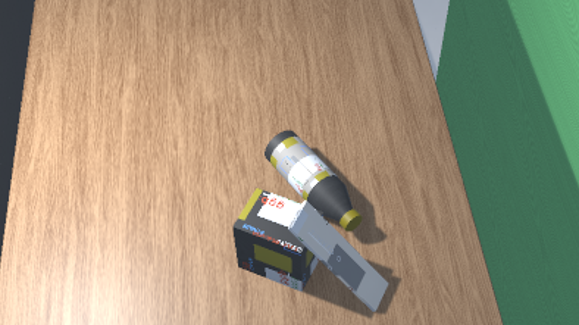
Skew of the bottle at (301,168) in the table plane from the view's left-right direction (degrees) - 54°
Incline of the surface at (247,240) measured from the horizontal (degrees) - 89°
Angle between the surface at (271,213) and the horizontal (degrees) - 0°
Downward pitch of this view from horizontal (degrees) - 51°
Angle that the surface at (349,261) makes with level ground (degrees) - 45°
